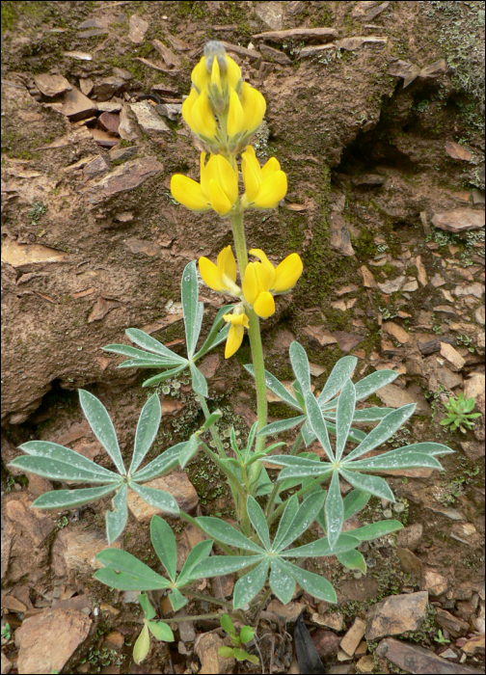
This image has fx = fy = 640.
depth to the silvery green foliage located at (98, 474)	0.291 metres
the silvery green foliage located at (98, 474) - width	0.076 metres
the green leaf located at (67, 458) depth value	0.298 metres
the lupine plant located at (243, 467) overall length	0.274 metres
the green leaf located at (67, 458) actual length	0.047 metres
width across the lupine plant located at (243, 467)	0.180 metres
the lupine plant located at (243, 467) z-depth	0.307 metres
